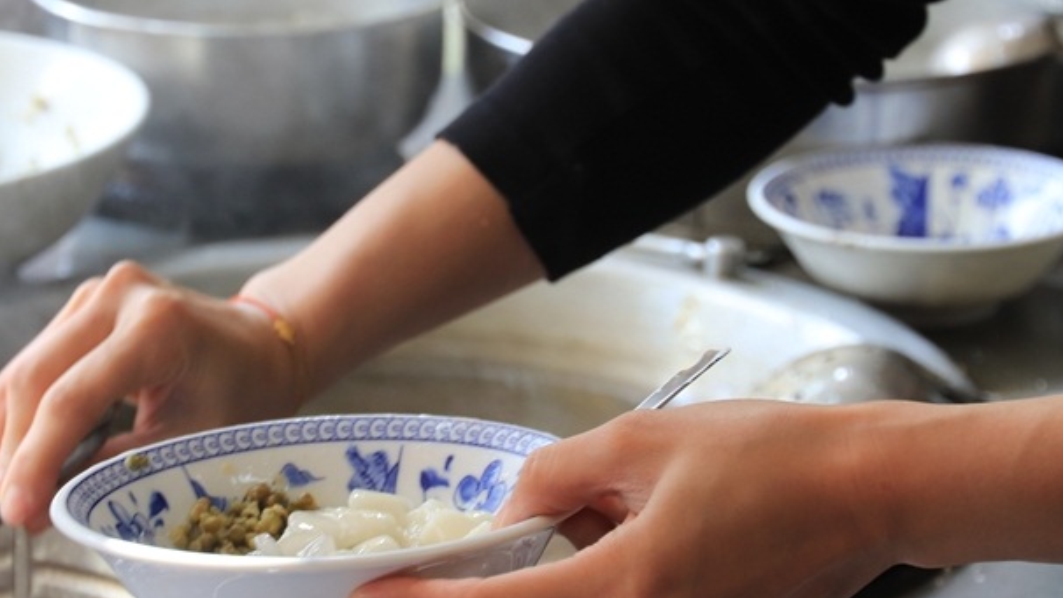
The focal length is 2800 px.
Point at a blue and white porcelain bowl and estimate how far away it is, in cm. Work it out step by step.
Position in the image: (292, 590)
Opposite edges: (60, 530), (548, 523)
Size in pixels = sqrt((548 - 60)**2 + (530 - 523)**2) = 488 px
True size ~ 15.1 cm
Depth = focal length * true size / size in pixels = 2800 * 15.1 / 488 = 86.6 cm
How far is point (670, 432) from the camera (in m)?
0.826
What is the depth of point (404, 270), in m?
1.052
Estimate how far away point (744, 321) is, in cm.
138.0
